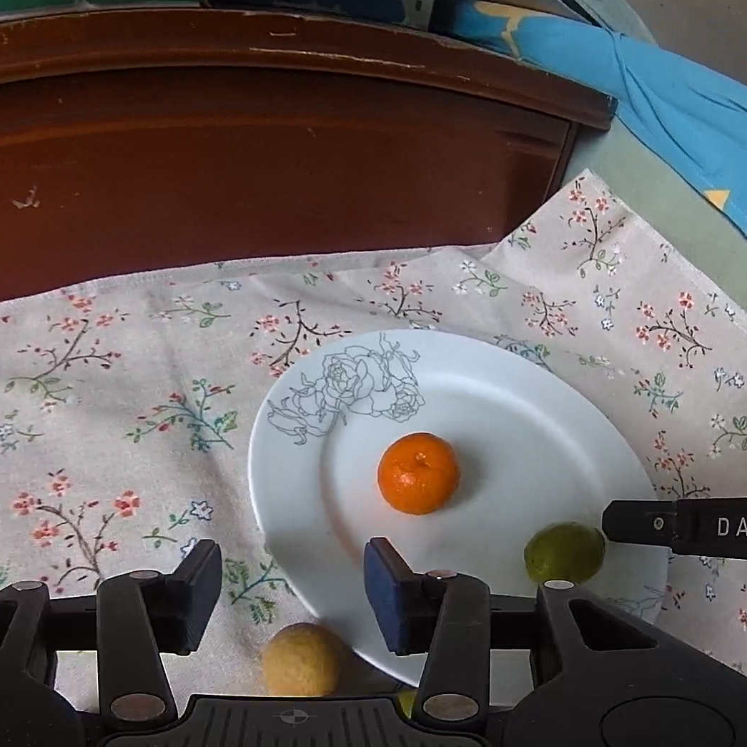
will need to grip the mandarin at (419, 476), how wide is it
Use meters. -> 0.033
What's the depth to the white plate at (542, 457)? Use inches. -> 10.0
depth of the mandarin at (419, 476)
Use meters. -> 0.205
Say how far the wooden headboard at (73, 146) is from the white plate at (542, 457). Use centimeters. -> 28.7
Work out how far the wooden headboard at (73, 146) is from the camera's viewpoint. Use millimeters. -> 227
